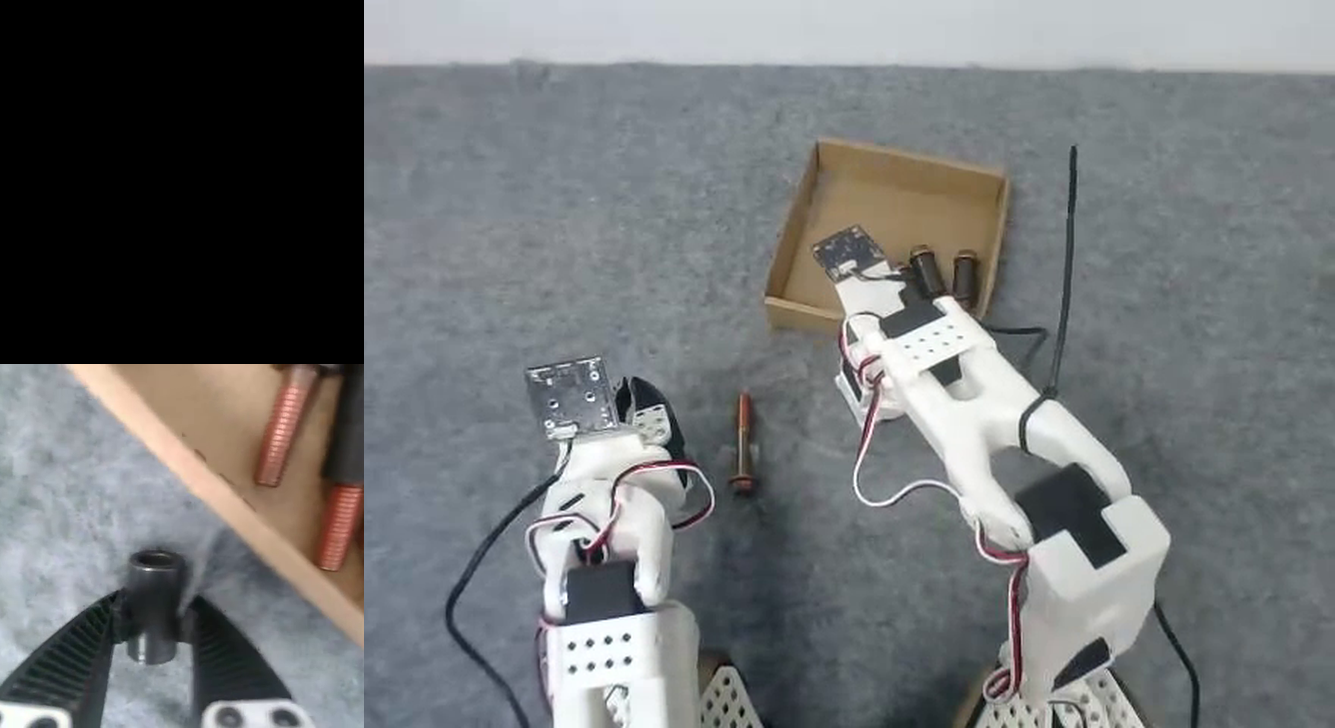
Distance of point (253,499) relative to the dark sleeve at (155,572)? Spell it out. two inches
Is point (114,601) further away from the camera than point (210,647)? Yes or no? yes
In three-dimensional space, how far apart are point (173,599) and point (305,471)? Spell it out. three inches
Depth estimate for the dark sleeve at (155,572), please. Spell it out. four inches
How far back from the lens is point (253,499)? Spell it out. five inches
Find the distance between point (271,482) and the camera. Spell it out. five inches
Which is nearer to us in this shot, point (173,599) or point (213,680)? point (213,680)
